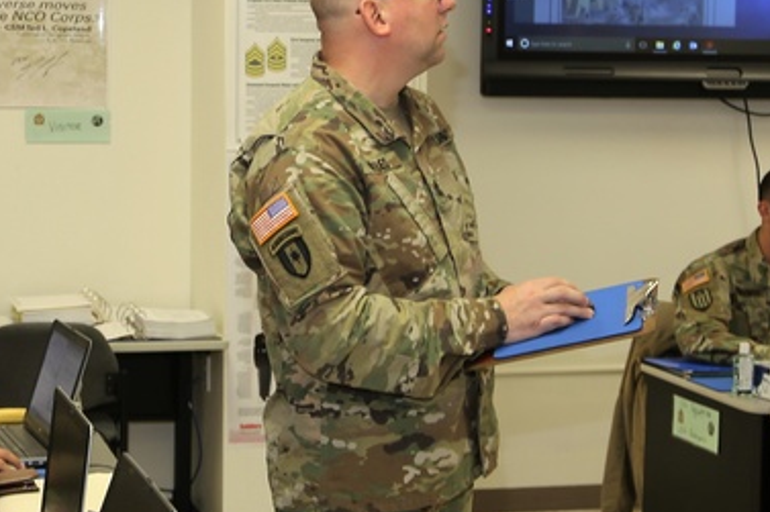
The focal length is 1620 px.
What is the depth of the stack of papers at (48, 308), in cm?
532.8
